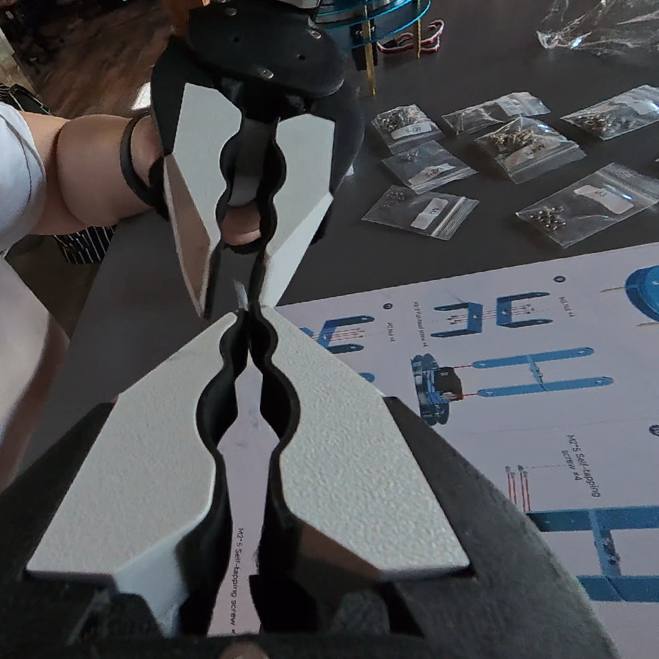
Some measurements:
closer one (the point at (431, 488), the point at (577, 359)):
The point at (431, 488)
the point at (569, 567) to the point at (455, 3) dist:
59 centimeters
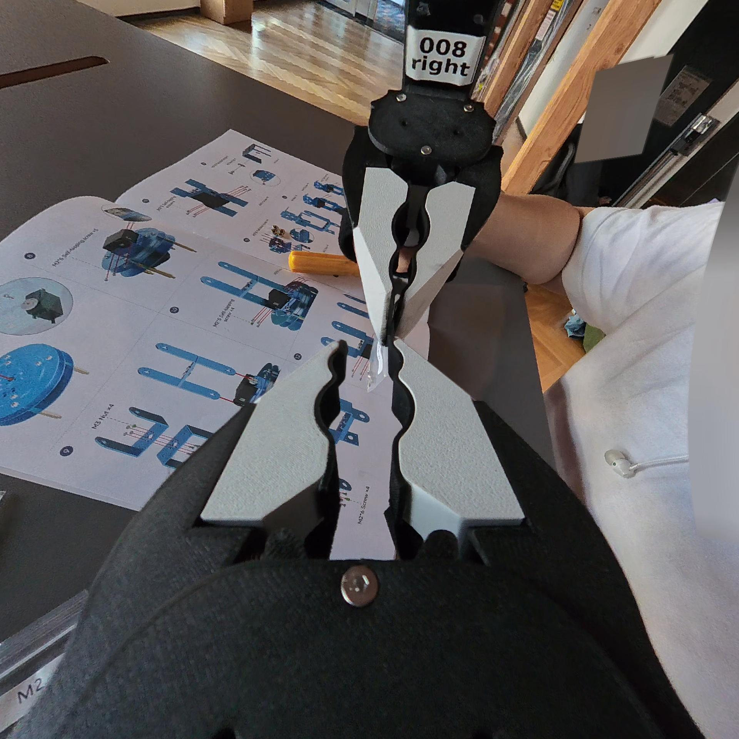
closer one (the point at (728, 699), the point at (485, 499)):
The point at (485, 499)
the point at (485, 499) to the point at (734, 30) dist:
552 centimeters
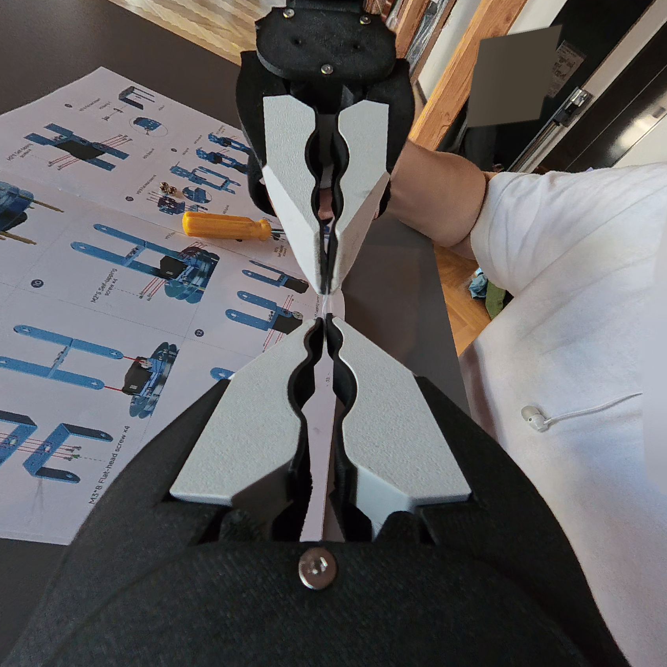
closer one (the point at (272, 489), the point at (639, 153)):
The point at (272, 489)
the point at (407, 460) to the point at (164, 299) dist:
18 centimeters
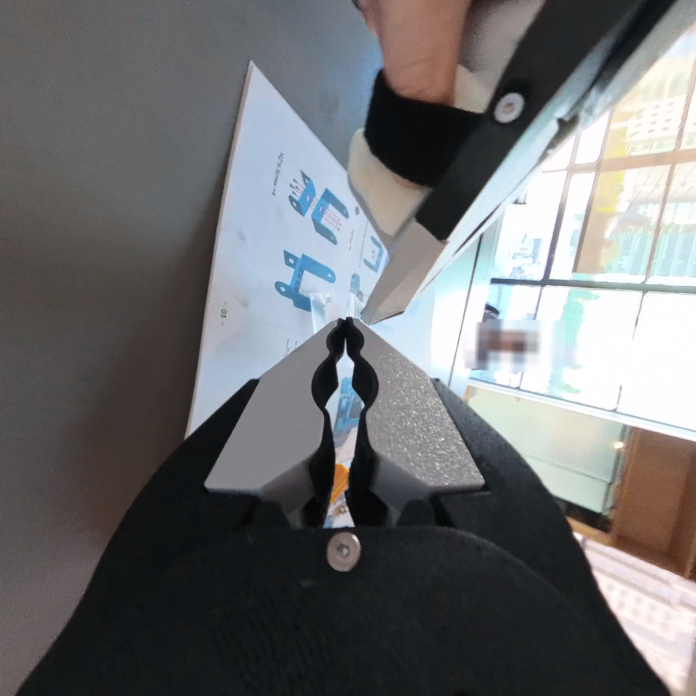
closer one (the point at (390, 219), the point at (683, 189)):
The point at (390, 219)
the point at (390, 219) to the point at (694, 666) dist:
413 centimeters
